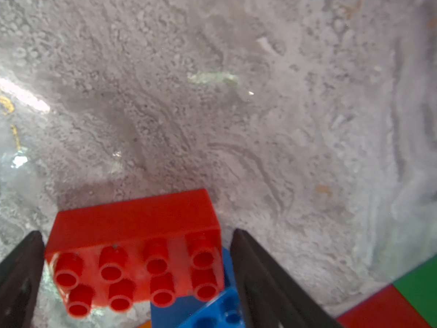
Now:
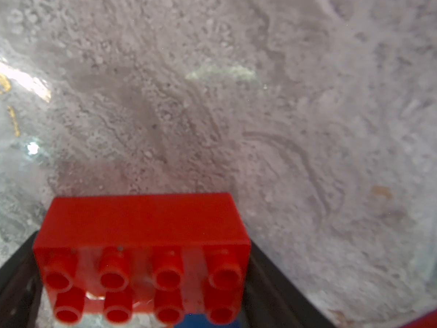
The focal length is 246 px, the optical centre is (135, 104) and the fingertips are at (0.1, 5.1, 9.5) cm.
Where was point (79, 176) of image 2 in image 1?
[72, 183]
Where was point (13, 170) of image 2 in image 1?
[14, 179]
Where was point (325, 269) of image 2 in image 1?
[284, 258]
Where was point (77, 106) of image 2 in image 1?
[70, 124]
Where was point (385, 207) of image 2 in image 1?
[328, 203]
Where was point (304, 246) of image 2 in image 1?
[265, 238]
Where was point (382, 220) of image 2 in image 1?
[327, 214]
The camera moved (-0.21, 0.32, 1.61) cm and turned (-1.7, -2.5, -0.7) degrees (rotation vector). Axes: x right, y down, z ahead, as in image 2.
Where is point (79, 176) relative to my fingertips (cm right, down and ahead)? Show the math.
In image 1: (72, 183)
Lens distortion: small
With the camera's turn undone = (72, 183) rotated by (1.7, 2.5, 0.7) degrees = (83, 174)
Parallax in x = 83 - 79 = 4 px, too small to triangulate
Depth ≈ 8.6 cm
Right of the camera = (x - centre x) × depth / focal length = (79 - 135) × 8.6 / 246 = -2.0 cm
Down from the camera = (y - centre y) × depth / focal length = (176 - 104) × 8.6 / 246 = 2.5 cm
From the fingertips = (right, down, depth) - fingertips = (-2.0, 2.5, 8.6) - (0.1, 5.1, 9.5) = (-2.1, -2.6, -0.9) cm
Would the fingertips close on that exact spot? no
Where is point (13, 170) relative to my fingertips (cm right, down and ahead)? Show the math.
In image 1: (14, 179)
Lens distortion: small
With the camera's turn undone = (14, 179) rotated by (1.7, 2.5, 0.7) degrees = (27, 168)
Parallax in x = 27 - 13 = 14 px
Pixels from centre = 27 - 135 = -108 px
Depth = (focal length × move right - pixels from centre × move ahead) / parallax = (246 × (-0.21) - (-108) × 1.61) / 14 = (-51.66 - (-173.88)) / 14 = 122.22 / 14 = 8.7 cm
Right of the camera = (x - centre x) × depth / focal length = (13 - 135) × 8.7 / 246 = -4.3 cm
Down from the camera = (y - centre y) × depth / focal length = (170 - 104) × 8.7 / 246 = 2.3 cm
From the fingertips = (right, down, depth) - fingertips = (-4.3, 2.3, 8.7) - (0.1, 5.1, 9.5) = (-4.4, -2.8, -0.8) cm
Would the fingertips close on that exact spot? no
